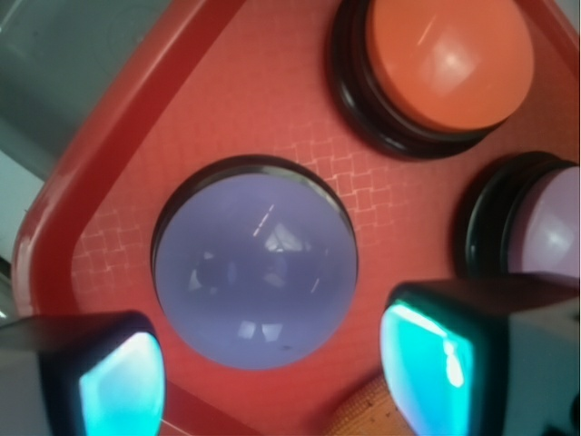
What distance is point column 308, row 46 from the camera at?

Roughly 12.6 centimeters.

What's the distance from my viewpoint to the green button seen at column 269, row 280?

I can't answer that: there isn't a green button in the photo.

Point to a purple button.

column 256, row 271

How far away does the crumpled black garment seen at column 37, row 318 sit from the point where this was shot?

I can't find the crumpled black garment in this picture.

